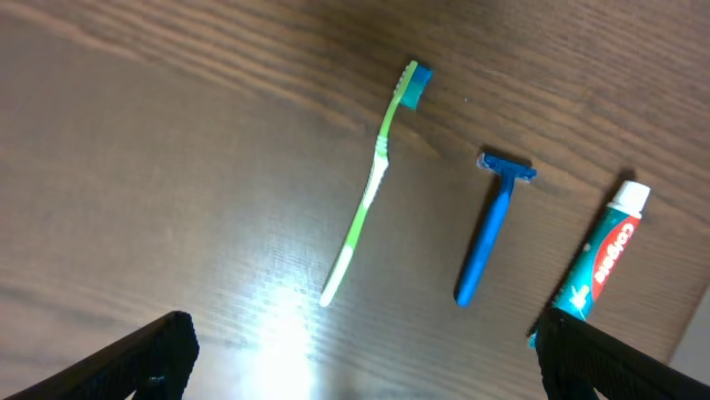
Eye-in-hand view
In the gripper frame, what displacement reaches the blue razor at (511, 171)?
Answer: Using the gripper's own axes, the move from the fingertips to the blue razor at (511, 171) is 111 mm right, 23 mm down and 171 mm forward.
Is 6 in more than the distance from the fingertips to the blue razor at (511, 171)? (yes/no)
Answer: no
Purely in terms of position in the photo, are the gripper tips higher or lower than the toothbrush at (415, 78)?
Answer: In the photo, the gripper tips appear lower than the toothbrush at (415, 78).
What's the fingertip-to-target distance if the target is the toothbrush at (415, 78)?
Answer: About 201 mm from the toothbrush at (415, 78).
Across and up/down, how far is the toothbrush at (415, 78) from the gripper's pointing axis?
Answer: The in-plane displacement from the gripper axis to the toothbrush at (415, 78) amounts to 41 mm right and 38 mm up.
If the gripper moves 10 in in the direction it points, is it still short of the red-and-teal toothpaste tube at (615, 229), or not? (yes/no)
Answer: no
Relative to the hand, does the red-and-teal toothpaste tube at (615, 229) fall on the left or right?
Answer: Going by the photo, right.
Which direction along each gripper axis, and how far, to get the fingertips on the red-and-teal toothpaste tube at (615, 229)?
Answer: The gripper should go 189 mm right, 61 mm down and 155 mm forward.
